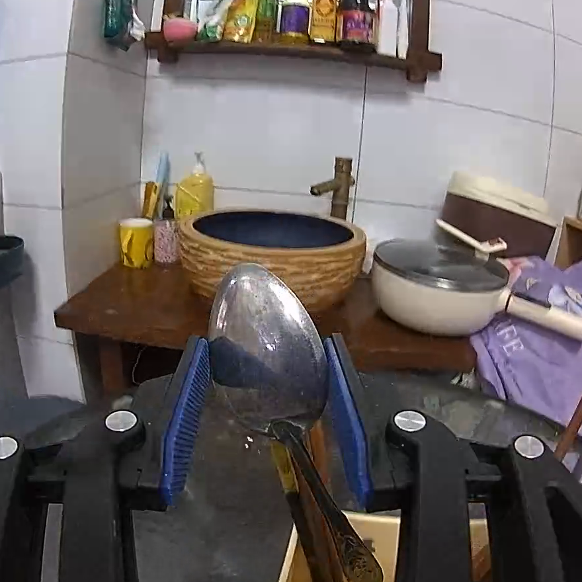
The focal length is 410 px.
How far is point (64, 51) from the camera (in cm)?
63.4
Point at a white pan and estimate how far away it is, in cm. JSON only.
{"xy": [440, 292], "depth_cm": 64.5}
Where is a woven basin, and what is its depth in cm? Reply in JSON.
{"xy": [272, 251], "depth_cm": 67.4}
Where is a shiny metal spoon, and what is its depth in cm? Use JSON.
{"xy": [264, 358], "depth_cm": 10.7}
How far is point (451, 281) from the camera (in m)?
0.651
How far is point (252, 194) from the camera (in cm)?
108.5
